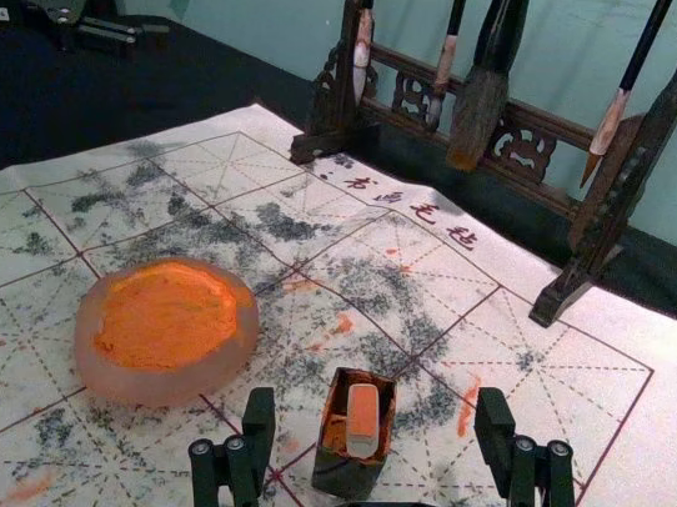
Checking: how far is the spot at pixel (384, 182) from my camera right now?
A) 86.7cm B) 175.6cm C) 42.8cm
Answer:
C
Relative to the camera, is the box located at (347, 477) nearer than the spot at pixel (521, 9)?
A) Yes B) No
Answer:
A
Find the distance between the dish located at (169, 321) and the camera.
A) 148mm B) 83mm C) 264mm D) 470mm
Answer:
C
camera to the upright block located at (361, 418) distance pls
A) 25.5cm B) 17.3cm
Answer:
B
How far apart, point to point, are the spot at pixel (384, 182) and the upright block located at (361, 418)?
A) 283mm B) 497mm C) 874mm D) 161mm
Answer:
A
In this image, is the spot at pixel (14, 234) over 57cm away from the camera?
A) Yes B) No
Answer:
B
